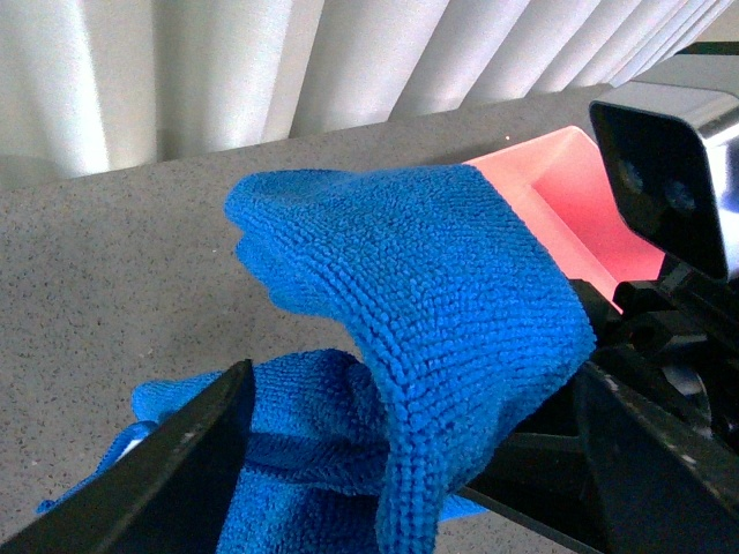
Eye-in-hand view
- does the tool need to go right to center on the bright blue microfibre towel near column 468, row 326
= Yep
